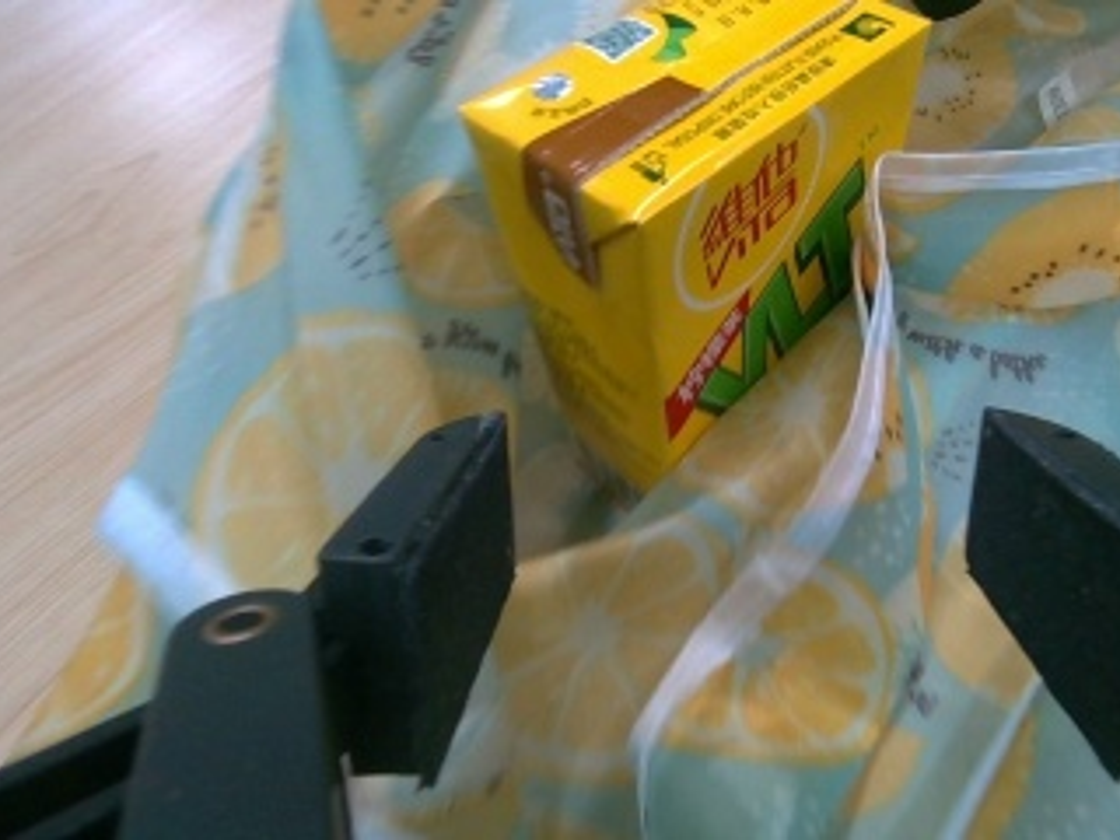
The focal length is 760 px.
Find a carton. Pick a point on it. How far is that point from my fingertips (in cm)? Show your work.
Where the fingertips would meet: pixel (734, 463), depth ≈ 11.2 cm
Carton: pixel (677, 148), depth ≈ 10.3 cm
Forward = object depth - fingertip depth = 10.3 - 11.2 = -0.9 cm
Right of the fingertips ≈ -0.9 cm
Down from the fingertips ≈ -4.4 cm
Straight-line distance = sqrt(forward^2 + right^2 + down^2) = sqrt((-0.9)^2 + (-0.9)^2 + (-4.4)^2) = 4.6 cm
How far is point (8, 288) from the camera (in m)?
0.255
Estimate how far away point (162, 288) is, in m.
0.250
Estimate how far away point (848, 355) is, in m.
0.152
